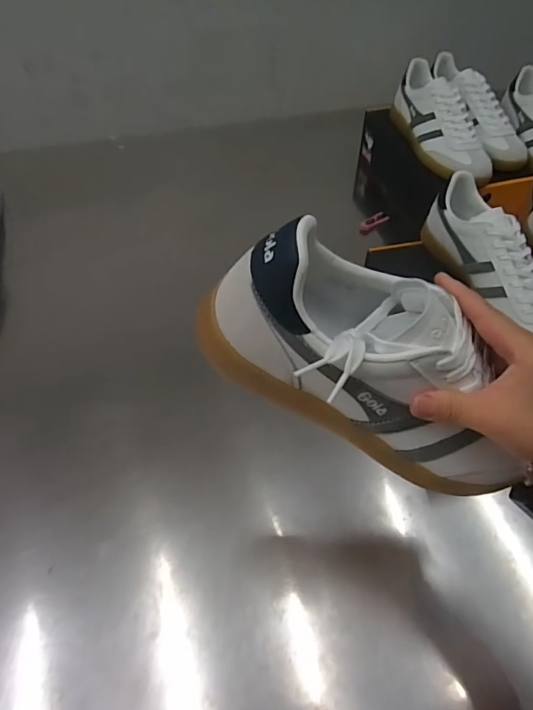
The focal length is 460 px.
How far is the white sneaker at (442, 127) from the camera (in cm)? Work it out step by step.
Opposite edges: (410, 61), (486, 181)
True size across the line of sight ≈ 26.3 cm
Size in the image = √((486 − 410)² + (181 − 61)²) = 142 px
Distance = focal length × true size ÷ size in the image = 460 × 26.3 ÷ 142 = 85.2 cm
